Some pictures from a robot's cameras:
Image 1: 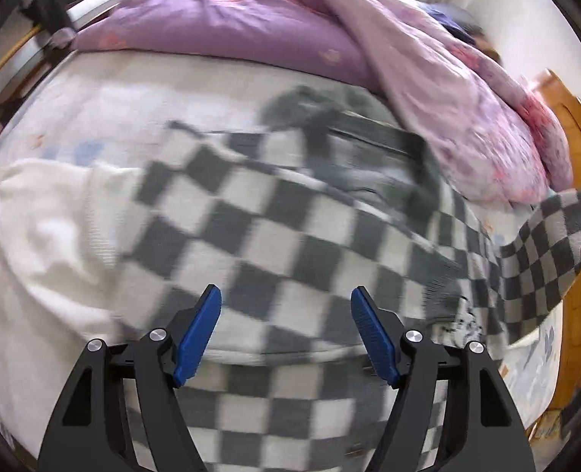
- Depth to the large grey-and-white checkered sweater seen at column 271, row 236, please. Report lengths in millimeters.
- Roughly 227 mm from the viewpoint.
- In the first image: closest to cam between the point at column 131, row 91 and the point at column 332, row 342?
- Closer: the point at column 332, row 342
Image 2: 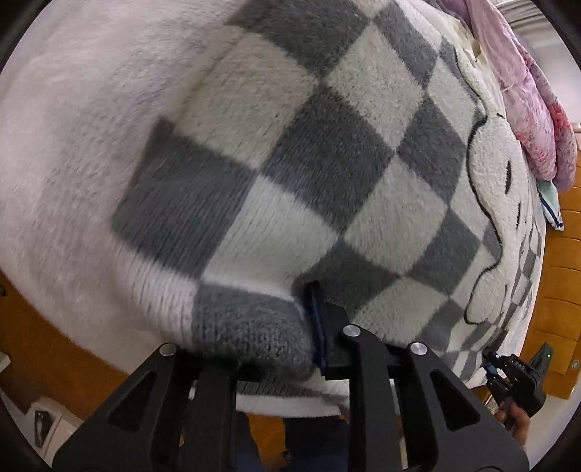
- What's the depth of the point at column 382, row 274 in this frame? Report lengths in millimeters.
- 116 mm.
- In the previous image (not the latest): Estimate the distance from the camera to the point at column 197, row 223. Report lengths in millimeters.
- The camera is 212 mm from the point at column 197, row 223.
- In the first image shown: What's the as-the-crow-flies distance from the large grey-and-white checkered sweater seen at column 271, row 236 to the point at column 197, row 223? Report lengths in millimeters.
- About 73 mm, straight-line.
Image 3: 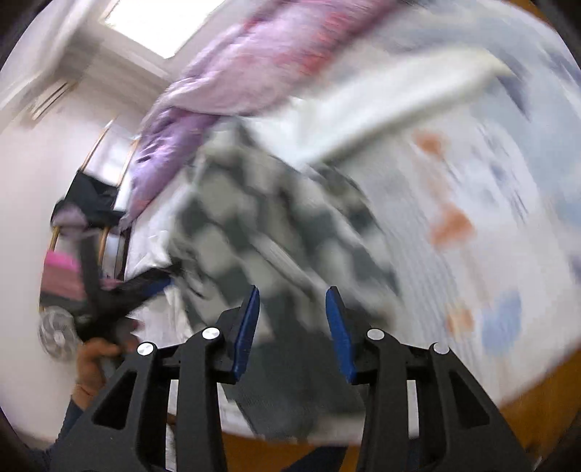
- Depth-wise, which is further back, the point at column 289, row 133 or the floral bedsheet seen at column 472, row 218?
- The point at column 289, row 133 is the more distant one.
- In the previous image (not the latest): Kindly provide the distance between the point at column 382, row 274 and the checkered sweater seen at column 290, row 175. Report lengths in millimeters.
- About 74 mm.
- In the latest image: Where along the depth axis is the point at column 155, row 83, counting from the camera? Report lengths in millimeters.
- It's roughly 2121 mm from the lens.
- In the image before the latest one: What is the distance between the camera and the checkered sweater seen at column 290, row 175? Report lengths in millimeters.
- I'd say 92 mm.
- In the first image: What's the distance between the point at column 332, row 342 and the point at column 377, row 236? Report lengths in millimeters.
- I get 128 mm.
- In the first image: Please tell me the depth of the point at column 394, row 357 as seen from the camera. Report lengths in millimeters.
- Close to 69 mm.
